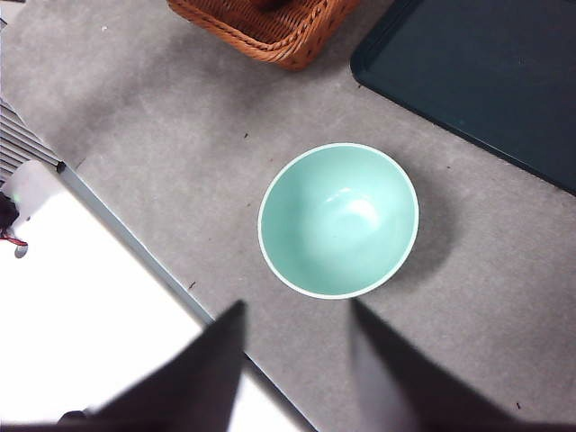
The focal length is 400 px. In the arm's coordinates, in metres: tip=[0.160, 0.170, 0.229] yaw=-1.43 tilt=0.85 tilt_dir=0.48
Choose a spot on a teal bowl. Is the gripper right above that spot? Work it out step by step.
Teal bowl: pixel (338, 213)
Spot straight below the gripper: (393, 360)
Error right in the picture ≈ -0.034 m
Error up in the picture ≈ 0.119 m
Picture right, in the arm's axes = (cos(yaw), sin(yaw)) = (cos(-1.43), sin(-1.43)) = (0.140, -0.990)
Picture up, in the arm's axes = (-sin(yaw), cos(yaw)) = (0.990, 0.140)
Move = error right × picture right + error up × picture up = -0.034 × (0.140, -0.990) + 0.119 × (0.990, 0.140) = (0.113, 0.050) m
Goal = tip + move = (0.160, 0.170) + (0.113, 0.050) = (0.273, 0.220) m
Length of the move = √(0.113² + 0.050²) = 0.124 m
Lined up (within 0.02 m)? 0.124 ≥ 0.02, so no
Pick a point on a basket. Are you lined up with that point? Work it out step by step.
Basket: pixel (304, 33)
Spot straight below the gripper: (393, 360)
Error right in the picture ≈ -0.041 m
Error up in the picture ≈ 0.261 m
Picture right, in the arm's axes = (cos(yaw), sin(yaw)) = (cos(-1.43), sin(-1.43)) = (0.140, -0.990)
Picture up, in the arm's axes = (-sin(yaw), cos(yaw)) = (0.990, 0.140)
Move = error right × picture right + error up × picture up = -0.041 × (0.140, -0.990) + 0.261 × (0.990, 0.140) = (0.253, 0.077) m
Goal = tip + move = (0.160, 0.170) + (0.253, 0.077) = (0.413, 0.247) m
Length of the move = √(0.253² + 0.077²) = 0.264 m
Lined up (within 0.02 m)? 0.264 ≥ 0.02, so no
